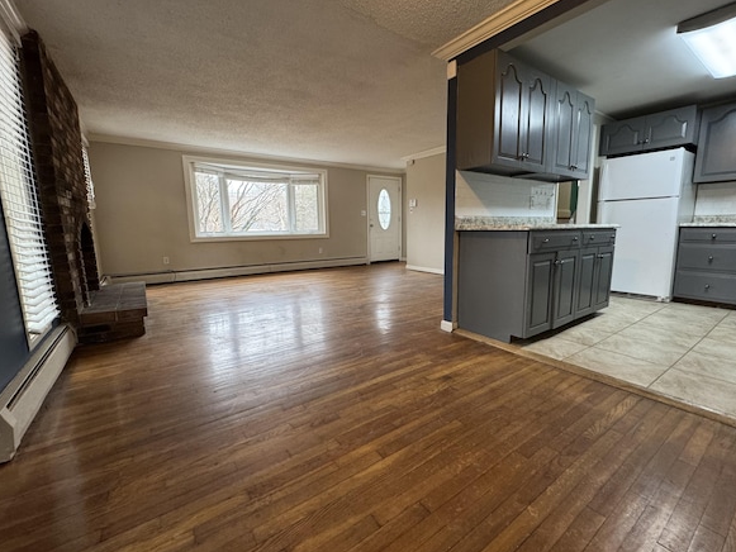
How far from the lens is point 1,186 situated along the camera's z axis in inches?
69.0

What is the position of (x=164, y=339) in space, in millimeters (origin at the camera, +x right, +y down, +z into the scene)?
(-1752, 550, 2840)

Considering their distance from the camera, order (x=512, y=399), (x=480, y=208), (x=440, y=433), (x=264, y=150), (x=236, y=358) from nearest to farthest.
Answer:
1. (x=440, y=433)
2. (x=512, y=399)
3. (x=236, y=358)
4. (x=480, y=208)
5. (x=264, y=150)

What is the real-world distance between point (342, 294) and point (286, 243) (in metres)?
2.59

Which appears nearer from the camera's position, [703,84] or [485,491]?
[485,491]

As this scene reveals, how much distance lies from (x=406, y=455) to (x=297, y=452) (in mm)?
465

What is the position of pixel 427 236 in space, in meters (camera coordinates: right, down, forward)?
(1.17, -0.78, 6.17)

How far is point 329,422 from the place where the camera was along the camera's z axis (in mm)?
1595

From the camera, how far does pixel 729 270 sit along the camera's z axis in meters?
3.25

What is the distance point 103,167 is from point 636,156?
7.27 meters

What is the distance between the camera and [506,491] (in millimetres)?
1147

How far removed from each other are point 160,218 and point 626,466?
6.24m

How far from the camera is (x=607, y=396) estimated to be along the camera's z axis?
1740 mm

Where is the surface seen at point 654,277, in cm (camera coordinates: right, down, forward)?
(341, 2, 367)

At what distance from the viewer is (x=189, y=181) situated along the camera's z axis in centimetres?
549

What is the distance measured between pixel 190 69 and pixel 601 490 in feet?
12.7

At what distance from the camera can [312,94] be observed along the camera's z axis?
10.8ft

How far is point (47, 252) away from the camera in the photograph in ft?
7.93

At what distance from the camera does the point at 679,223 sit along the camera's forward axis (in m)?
3.52

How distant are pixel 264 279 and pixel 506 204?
4324mm

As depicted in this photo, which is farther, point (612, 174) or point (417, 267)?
point (417, 267)

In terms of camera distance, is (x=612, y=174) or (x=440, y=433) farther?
(x=612, y=174)

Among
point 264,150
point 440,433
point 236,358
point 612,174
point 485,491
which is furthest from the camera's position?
point 264,150
